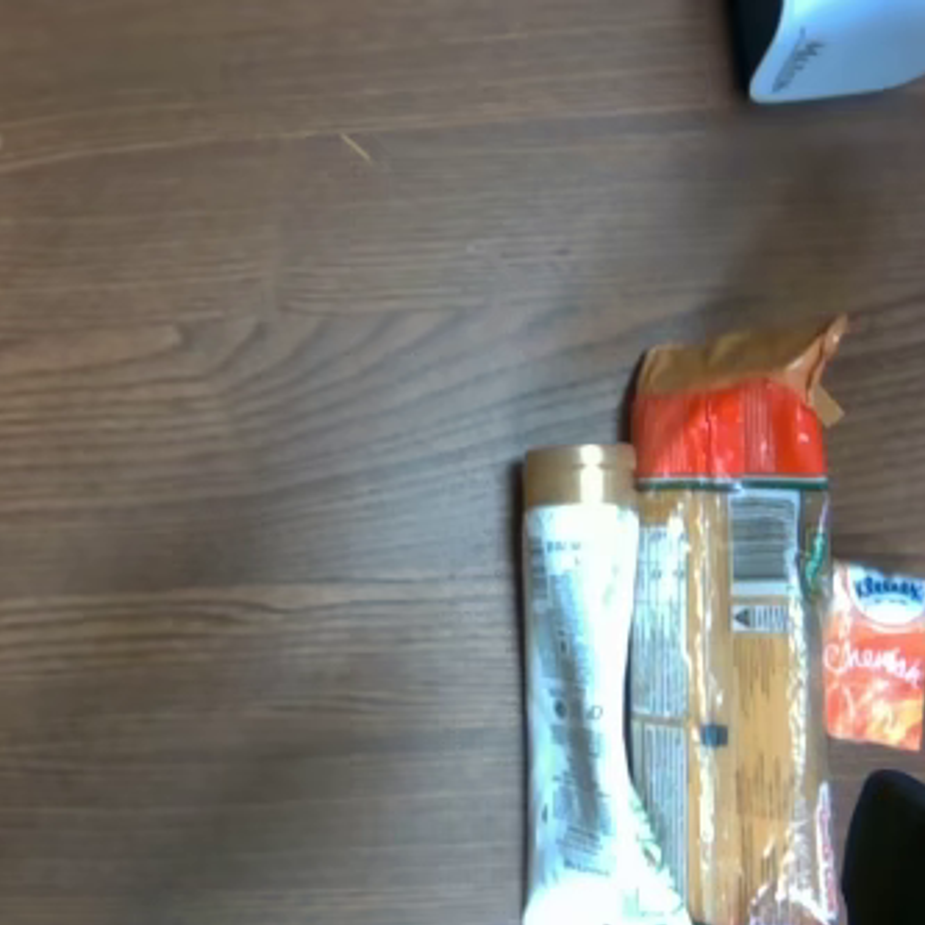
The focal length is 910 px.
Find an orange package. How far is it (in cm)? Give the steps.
Pixel: (884, 606)
Edge pixels: (867, 739), (886, 576)
Size in pixels = √((886 − 867)² + (739 − 576)²) = 164 px
Physical size ≈ 6.9 cm
Distance from the camera = focal length × physical size ÷ size in pixels = 910 × 6.9 ÷ 164 = 38.3 cm
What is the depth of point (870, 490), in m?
0.414
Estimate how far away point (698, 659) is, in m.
0.362
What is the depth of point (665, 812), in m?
0.361
